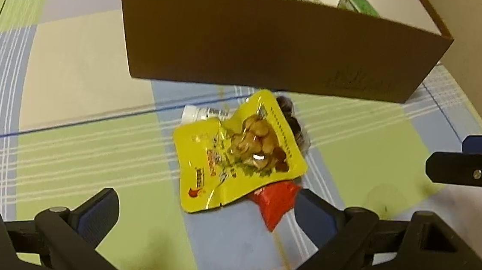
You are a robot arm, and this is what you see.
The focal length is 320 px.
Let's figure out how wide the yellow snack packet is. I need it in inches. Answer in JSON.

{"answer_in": 2.7}

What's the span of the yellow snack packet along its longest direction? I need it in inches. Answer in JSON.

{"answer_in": 4.1}

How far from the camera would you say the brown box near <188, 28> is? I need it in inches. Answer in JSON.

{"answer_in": 10.8}

